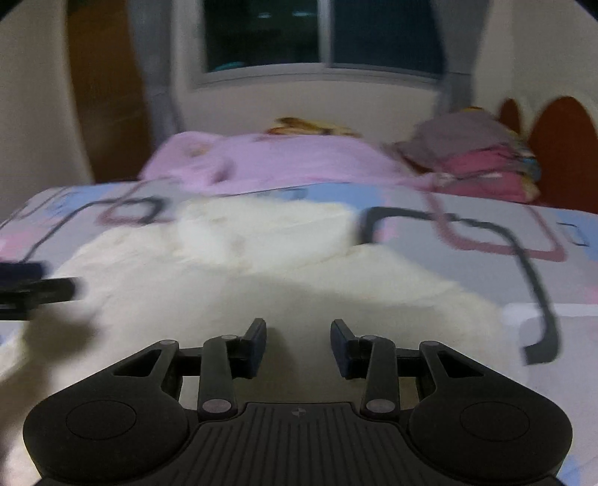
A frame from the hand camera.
For point (295, 150) and point (210, 467), which is farther from the camera?
A. point (295, 150) B. point (210, 467)
Answer: A
For this image, is the camera closer to point (422, 100) or not, when compared with point (276, 176)?
A. Yes B. No
Answer: B
Depth to point (304, 82), please.
A. 1.0 m B. 3.3 m C. 1.5 m D. 2.2 m
Answer: C
Give me the depth of point (206, 112).
A. 2.5 m B. 1.6 m
Answer: B
Give me the range from the camera to point (133, 83).
A. 1.4 m B. 5.6 m C. 11.2 m D. 2.8 m
Answer: A
how far between point (422, 100) and point (210, 467)
A. 1.9 m B. 3.5 m
Answer: A
